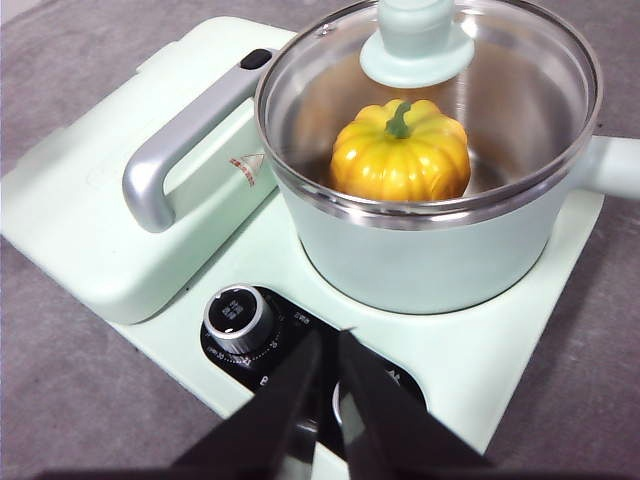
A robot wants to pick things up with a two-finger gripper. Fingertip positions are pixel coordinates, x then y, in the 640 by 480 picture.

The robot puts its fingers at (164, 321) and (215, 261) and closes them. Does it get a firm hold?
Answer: No

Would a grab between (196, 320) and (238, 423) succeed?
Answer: No

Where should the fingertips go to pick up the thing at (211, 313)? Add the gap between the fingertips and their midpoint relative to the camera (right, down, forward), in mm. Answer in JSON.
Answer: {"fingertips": [[204, 281], [290, 372]], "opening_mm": 81, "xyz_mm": [-47, 47, 250]}

